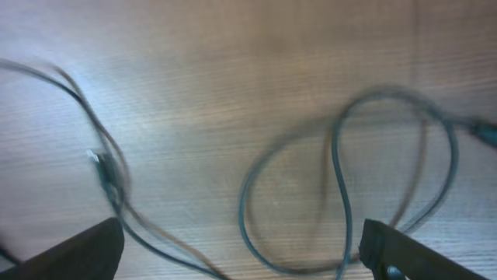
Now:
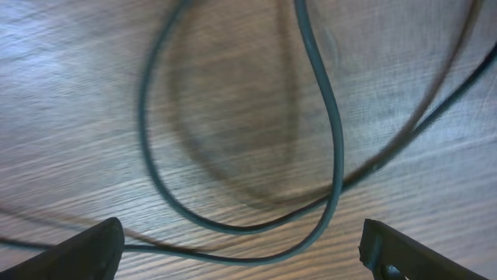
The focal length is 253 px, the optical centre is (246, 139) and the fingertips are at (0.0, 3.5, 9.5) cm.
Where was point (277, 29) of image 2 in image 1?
[320, 162]
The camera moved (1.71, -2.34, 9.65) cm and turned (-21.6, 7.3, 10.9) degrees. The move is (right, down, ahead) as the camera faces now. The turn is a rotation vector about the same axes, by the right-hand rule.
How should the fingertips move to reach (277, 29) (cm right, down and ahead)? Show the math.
Same point in image 1: (320, 162)
Lens distortion: small
Corrected for the turn = (320, 162) rotated by (21.6, -7.3, -10.9) degrees = (282, 54)
Shift in y = 54 − 29 = 25 px
Pixels from centre = 54 − 139 = -85 px
Depth = (focal length × move down − pixels from centre × move ahead) / shift = (253 × (-2.34) − (-85) × 9.65) / 25 = (-592.02 − (-820.25)) / 25 = 228.23 / 25 = 9.1 cm
Right of the camera = (x − centre x) × depth / focal length = (277 − 246) × 9.1 / 253 = 1.1 cm
Down from the camera = (y − centre y) × depth / focal length = (29 − 139) × 9.1 / 253 = -4.0 cm
From the fingertips = (right, down, depth) − fingertips = (1.1, -4.0, 9.1) − (0.0, 3.5, 9.5) = (1.1, -7.5, -0.4) cm
Would closing now pinch that exact spot? no
